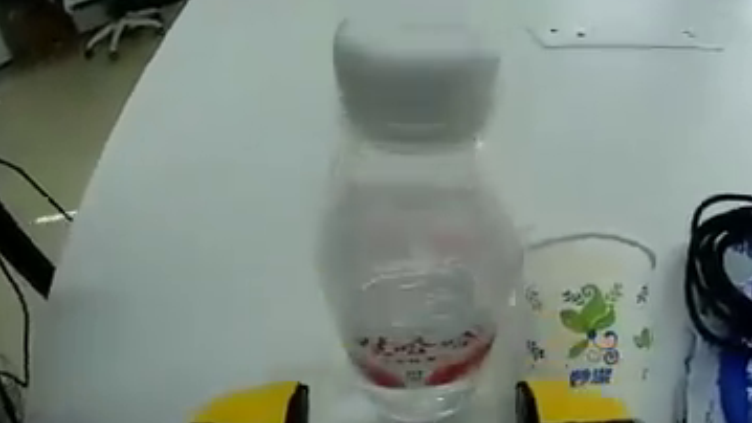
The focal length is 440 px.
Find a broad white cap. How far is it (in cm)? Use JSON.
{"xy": [415, 82], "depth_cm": 7.2}
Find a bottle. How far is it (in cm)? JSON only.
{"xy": [422, 250], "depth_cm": 9.5}
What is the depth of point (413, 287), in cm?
9.9
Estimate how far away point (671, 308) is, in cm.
22.1
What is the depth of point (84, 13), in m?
2.327
